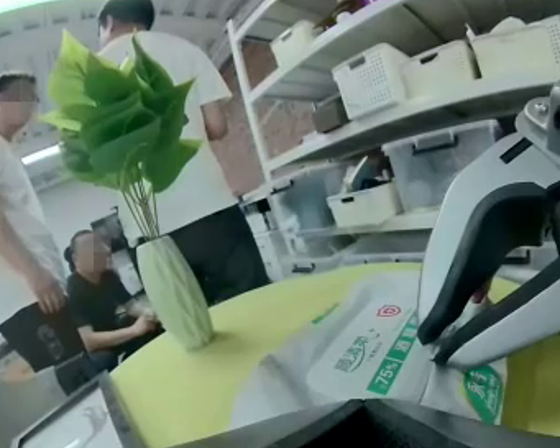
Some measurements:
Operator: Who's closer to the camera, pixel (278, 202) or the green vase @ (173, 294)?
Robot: The green vase @ (173, 294)
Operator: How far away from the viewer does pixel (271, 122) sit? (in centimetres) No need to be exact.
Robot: 245 centimetres
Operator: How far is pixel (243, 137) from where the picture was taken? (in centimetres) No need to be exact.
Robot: 295 centimetres
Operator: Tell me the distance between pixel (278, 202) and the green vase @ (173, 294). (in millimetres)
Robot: 1167 millimetres
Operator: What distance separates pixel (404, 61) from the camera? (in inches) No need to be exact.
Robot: 32 inches
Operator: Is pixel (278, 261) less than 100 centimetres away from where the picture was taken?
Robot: No
